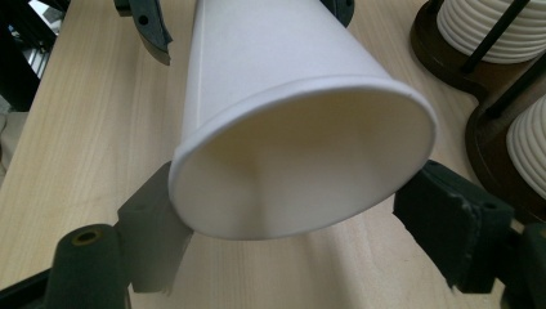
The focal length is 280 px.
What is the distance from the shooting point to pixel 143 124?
20.2 centimetres

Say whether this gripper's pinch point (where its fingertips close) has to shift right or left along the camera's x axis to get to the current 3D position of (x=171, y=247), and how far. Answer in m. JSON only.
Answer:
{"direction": "left", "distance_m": 0.035}

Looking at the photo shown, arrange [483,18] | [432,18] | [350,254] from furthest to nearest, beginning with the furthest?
[432,18] > [483,18] > [350,254]

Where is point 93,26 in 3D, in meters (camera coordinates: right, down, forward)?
(-0.166, -0.120, 0.258)

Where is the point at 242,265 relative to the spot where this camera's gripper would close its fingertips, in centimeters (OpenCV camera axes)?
(-2.5, 5.3, 4.1)

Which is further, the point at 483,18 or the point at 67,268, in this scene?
the point at 483,18

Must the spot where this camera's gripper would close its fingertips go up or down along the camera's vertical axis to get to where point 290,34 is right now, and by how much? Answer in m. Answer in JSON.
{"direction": "up", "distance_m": 0.036}

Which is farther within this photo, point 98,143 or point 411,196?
point 98,143

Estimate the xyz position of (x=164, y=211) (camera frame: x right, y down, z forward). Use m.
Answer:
(-0.026, 0.014, 0.067)

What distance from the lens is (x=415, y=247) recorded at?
152 millimetres

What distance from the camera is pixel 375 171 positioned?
87mm

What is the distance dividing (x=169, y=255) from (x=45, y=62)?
4.841ft

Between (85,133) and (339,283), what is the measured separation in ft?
0.65

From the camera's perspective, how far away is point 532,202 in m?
0.15

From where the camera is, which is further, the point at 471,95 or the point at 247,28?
the point at 471,95

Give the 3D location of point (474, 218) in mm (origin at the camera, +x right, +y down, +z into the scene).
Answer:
(48, 15, 65)

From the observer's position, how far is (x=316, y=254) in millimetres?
154

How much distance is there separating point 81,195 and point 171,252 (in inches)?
5.67

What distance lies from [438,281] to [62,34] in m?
0.35

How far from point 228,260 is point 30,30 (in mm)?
1540

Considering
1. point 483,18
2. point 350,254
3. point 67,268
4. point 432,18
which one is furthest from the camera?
point 432,18

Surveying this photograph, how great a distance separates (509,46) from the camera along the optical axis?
18.2 cm

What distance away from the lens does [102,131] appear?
201 mm

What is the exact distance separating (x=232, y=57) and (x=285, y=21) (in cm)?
1.7

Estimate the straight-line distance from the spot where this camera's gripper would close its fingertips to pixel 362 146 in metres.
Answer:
0.04

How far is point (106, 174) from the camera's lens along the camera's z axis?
0.607ft

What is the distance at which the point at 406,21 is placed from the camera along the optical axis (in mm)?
237
